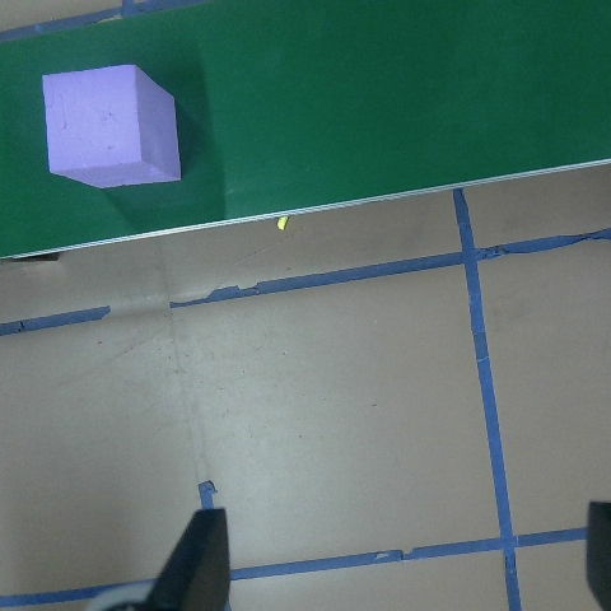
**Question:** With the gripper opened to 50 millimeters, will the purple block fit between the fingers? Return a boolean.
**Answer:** False

